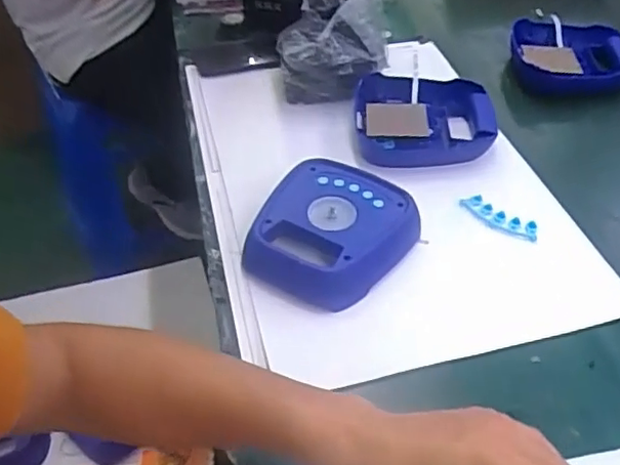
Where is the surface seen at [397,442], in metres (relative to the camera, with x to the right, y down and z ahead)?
(0.053, 0.128, 0.371)

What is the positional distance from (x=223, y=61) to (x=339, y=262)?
487 millimetres

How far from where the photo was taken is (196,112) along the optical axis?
2.886ft

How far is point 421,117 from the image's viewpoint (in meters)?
0.845

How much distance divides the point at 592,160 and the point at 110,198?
1100 millimetres

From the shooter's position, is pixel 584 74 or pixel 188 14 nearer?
pixel 584 74

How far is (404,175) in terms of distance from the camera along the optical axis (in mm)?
752

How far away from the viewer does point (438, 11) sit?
47.46 inches

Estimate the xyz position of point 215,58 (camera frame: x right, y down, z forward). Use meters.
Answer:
(-0.147, -0.271, 0.963)

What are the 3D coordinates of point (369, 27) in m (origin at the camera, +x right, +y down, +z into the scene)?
(0.084, -0.290, 0.861)

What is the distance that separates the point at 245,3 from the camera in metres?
1.015

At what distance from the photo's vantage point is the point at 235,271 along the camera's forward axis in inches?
25.83

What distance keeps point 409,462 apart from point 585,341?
294mm

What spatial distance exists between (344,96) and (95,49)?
54.8cm

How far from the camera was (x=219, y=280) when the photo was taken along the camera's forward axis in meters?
0.641

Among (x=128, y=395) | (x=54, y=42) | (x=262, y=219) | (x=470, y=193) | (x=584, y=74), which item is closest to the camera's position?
(x=128, y=395)

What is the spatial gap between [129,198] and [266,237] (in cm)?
95.9

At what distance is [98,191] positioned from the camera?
150.9 cm

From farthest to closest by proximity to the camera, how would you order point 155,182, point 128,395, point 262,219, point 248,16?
point 155,182 → point 248,16 → point 262,219 → point 128,395

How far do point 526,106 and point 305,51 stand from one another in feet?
1.129

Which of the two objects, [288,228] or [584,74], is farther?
[584,74]

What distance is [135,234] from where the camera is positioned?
1.530 m

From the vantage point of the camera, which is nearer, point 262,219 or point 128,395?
point 128,395
